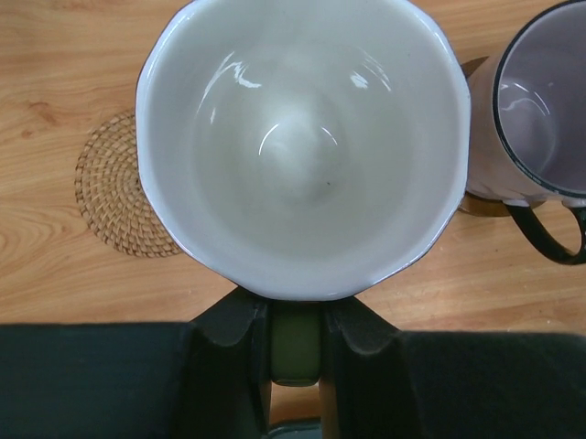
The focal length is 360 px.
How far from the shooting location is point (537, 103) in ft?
0.781

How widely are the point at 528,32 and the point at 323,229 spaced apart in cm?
13.8

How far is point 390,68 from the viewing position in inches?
3.87

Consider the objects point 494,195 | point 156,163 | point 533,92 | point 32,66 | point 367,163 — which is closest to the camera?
point 156,163

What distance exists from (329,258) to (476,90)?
0.134m

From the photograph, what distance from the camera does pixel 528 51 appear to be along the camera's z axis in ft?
0.621

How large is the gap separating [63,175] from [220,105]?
8.51 inches

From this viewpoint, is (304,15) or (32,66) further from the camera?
(32,66)

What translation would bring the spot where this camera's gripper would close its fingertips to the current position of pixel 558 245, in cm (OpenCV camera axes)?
(14.6, -0.6, 4.7)

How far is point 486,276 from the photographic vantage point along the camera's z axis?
25.5cm

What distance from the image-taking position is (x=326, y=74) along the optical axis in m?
0.106

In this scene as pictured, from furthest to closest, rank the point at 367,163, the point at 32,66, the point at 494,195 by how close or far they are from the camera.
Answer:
the point at 32,66 > the point at 494,195 > the point at 367,163

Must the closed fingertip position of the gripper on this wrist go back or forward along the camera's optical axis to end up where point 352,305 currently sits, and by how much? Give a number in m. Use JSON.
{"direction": "back", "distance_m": 0.055}

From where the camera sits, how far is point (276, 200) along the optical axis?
115mm

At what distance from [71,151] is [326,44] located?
0.235 meters

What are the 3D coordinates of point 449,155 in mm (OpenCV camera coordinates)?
(40, -18, 95)

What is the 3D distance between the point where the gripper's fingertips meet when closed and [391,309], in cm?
13.5

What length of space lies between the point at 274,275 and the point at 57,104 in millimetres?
256

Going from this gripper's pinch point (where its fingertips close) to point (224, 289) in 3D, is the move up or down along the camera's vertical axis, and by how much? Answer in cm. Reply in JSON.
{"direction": "down", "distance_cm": 3.0}

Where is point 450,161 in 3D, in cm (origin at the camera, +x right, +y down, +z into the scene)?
(4.1, -1.6, 9.5)

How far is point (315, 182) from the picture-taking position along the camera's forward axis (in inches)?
4.63

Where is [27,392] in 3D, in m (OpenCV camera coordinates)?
(-0.023, 0.014, 0.030)

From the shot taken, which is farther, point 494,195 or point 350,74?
point 494,195

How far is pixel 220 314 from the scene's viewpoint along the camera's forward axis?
8.6cm

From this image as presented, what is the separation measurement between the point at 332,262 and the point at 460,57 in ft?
0.739

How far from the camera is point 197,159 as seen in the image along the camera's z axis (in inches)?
3.85

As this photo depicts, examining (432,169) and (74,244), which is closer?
(432,169)
